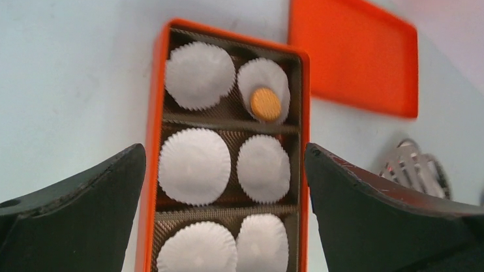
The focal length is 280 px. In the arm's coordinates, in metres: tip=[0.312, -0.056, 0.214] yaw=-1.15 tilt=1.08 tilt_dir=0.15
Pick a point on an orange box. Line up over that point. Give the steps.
Orange box: at (165, 216)
Spot straight below the gripper: (159, 151)
Error right in the picture ≈ 0.015 m
Error up in the picture ≈ -0.071 m
Picture right, in the arm's axes = (cos(yaw), sin(yaw)) = (cos(-1.15), sin(-1.15)) = (0.408, -0.913)
Picture up, in the arm's axes = (-sin(yaw), cos(yaw)) = (0.913, 0.408)
Move = error right × picture right + error up × picture up = 0.015 × (0.408, -0.913) + (-0.071) × (0.913, 0.408) = (-0.059, -0.043) m
Goal = tip + move = (0.312, -0.056) + (-0.059, -0.043) = (0.253, -0.099) m
Distance to move = √((-0.059)² + (-0.043)²) = 0.073 m
Lined up already (within 0.02 m)? 0.073 ≥ 0.02, so no
